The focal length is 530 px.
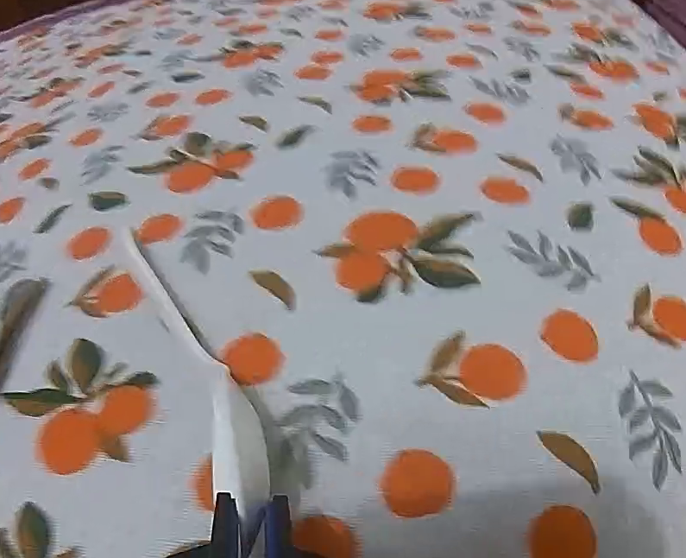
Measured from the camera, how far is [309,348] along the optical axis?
0.175m

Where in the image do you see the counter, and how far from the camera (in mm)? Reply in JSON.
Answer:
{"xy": [511, 187], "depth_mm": 226}

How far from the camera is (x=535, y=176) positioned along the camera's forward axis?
232 millimetres

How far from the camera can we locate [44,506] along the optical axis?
5.47 inches

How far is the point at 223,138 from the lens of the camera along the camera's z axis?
27.2 centimetres

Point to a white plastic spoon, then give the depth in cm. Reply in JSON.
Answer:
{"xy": [237, 431], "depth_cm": 13.8}

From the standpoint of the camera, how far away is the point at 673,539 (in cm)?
12.1

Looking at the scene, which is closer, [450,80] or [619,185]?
[619,185]

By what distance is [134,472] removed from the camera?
14.7 centimetres

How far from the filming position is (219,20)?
1.377 feet

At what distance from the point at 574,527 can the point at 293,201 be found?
0.166 meters

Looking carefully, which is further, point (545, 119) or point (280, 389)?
point (545, 119)

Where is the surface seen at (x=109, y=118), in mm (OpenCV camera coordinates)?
(-145, -110, 312)

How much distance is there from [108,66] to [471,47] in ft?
0.914

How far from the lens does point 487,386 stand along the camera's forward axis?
0.526 ft

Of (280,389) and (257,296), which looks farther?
(257,296)

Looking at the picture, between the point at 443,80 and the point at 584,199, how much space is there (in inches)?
4.76

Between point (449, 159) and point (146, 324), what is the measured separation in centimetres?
15.3

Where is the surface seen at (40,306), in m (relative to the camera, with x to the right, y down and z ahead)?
(-0.128, 0.008, 0.201)
